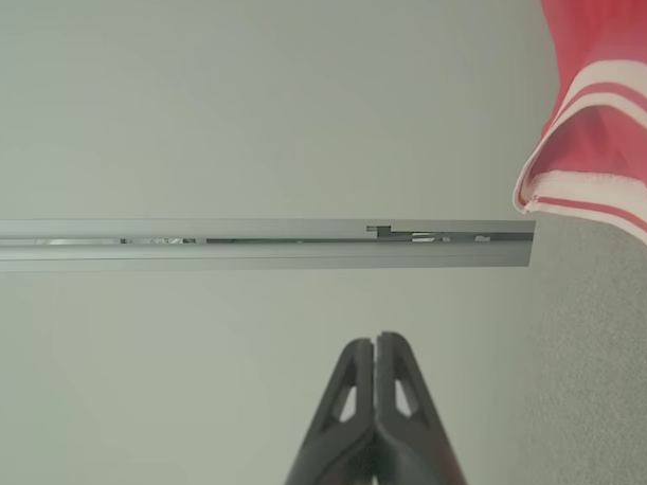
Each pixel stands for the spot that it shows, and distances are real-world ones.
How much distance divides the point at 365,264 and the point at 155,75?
391mm

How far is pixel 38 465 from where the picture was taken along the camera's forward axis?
100.8 cm

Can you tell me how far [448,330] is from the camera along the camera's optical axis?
83.7 cm

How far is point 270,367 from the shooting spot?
89.1 cm

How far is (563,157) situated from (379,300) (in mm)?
575

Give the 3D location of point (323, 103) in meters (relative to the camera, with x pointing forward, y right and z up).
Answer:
(0.738, 0.000, 0.188)

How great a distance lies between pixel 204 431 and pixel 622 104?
91.9 cm

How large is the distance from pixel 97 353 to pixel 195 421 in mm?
206

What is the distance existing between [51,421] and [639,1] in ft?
3.539

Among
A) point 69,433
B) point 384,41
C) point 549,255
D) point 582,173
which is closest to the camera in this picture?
point 582,173

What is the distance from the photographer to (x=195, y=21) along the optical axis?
721 millimetres

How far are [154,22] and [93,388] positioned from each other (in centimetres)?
60.8

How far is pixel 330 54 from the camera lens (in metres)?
0.718

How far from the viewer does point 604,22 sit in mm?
202

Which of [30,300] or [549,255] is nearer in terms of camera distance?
[549,255]

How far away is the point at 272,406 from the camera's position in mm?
919

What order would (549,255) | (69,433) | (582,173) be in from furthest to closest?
(69,433), (549,255), (582,173)

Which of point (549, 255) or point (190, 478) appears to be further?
point (190, 478)

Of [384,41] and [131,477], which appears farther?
[131,477]

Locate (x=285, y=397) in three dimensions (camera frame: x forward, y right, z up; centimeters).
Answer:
(91.0, -6.9, -27.4)

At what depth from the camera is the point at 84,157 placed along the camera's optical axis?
31.40 inches

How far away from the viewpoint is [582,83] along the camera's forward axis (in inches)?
8.63

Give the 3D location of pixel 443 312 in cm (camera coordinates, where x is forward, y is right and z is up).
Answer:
(82.7, 19.2, -11.3)
